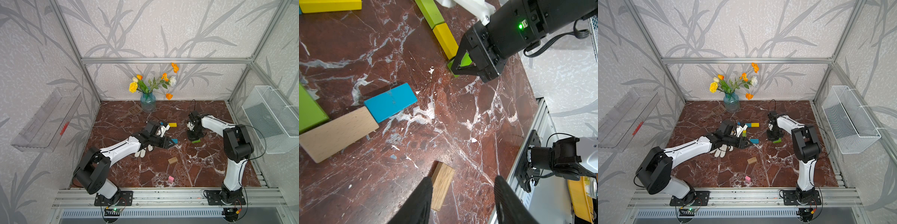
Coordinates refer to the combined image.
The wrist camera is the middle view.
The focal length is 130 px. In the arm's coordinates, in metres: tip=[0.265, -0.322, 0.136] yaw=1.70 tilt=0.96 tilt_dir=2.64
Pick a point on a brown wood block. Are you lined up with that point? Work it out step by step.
Brown wood block: pixel (442, 186)
Going straight down, the gripper lands at: (410, 164)
Gap right in the image ~ 0.048 m
Gap up in the image ~ -0.032 m
Image right, in the arm's axes = (cos(yaw), sin(yaw)) = (cos(1.70), sin(1.70)) = (-0.129, 0.992)
Image up, in the arm's axes = (-sin(yaw), cos(yaw)) = (-0.992, -0.129)
Move = gap right * image right + gap up * image up = 0.048 * (-0.129, 0.992) + (-0.032) * (-0.992, -0.129) = (0.026, 0.052) m
Target = tip + move = (0.265, -0.322) + (0.026, 0.052) = (0.291, -0.270) m
Distance to move = sqrt(0.026**2 + 0.052**2) = 0.058 m
Lined up (within 0.02 m)? 0.058 >= 0.02, so no
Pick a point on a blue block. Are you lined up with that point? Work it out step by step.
Blue block: pixel (390, 101)
Going straight down, the gripper lands at: (410, 164)
Gap right in the image ~ -0.039 m
Gap up in the image ~ 0.080 m
Image right, in the arm's axes = (cos(yaw), sin(yaw)) = (cos(1.70), sin(1.70)) = (-0.129, 0.992)
Image up, in the arm's axes = (-sin(yaw), cos(yaw)) = (-0.992, -0.129)
Move = gap right * image right + gap up * image up = -0.039 * (-0.129, 0.992) + 0.080 * (-0.992, -0.129) = (-0.074, -0.049) m
Target = tip + move = (0.265, -0.322) + (-0.074, -0.049) = (0.191, -0.371) m
Distance to move = sqrt((-0.074)**2 + (-0.049)**2) = 0.089 m
Lined up (within 0.02 m)? 0.089 >= 0.02, so no
